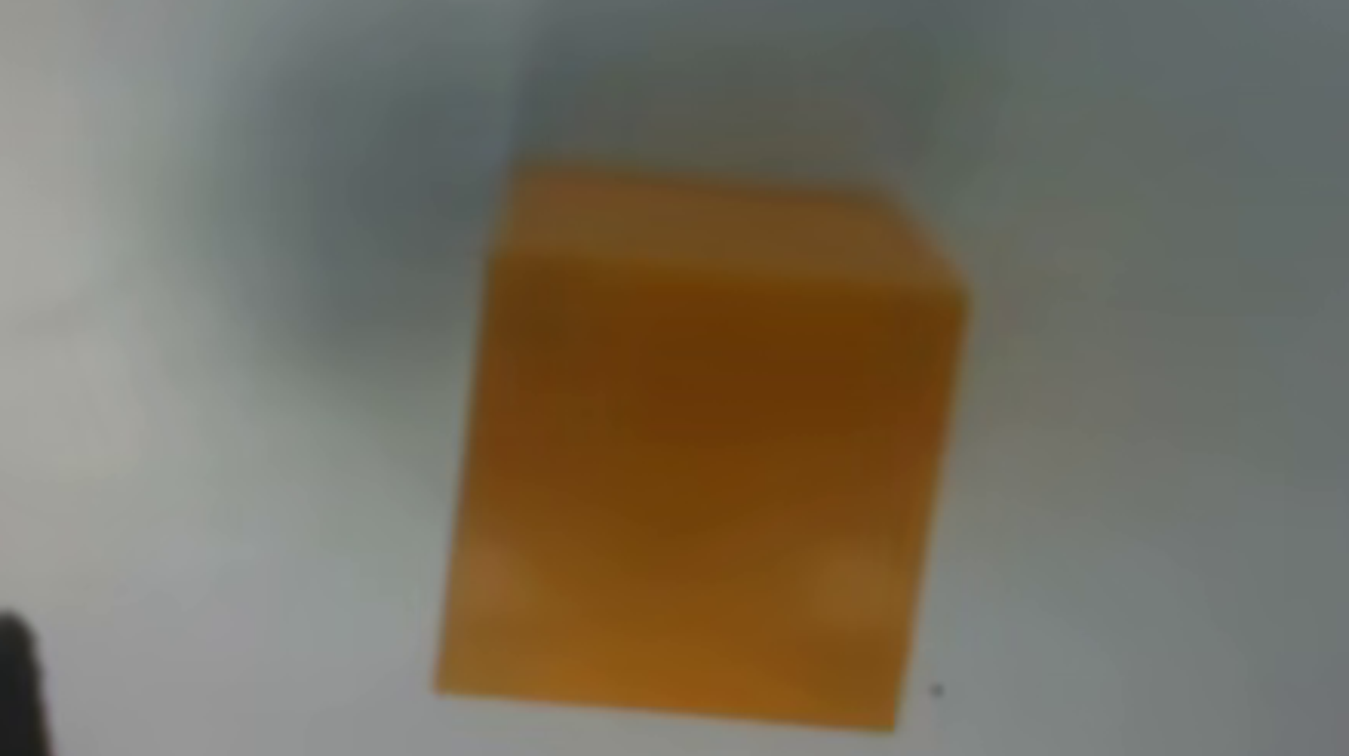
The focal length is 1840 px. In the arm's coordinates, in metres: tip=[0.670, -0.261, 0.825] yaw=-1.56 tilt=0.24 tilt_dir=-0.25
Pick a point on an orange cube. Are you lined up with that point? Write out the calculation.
Orange cube: at (708, 450)
Where the gripper would land: (671, 521)
Gap right in the image ≈ 0.004 m
Gap up in the image ≈ 0.007 m
Image right, in the arm's axes = (cos(yaw), sin(yaw)) = (cos(-1.56), sin(-1.56)) = (0.011, -1.000)
Image up, in the arm's axes = (-sin(yaw), cos(yaw)) = (1.000, 0.011)
Move = gap right · image right + gap up · image up = 0.004 · (0.011, -1.000) + 0.007 · (1.000, 0.011) = (0.007, -0.004) m
Goal = tip + move = (0.670, -0.261) + (0.007, -0.004) = (0.677, -0.265) m
Length of the move = √(0.007² + (-0.004)²) = 0.008 m
Lined up (within 0.02 m)? 0.008 < 0.02, so yes
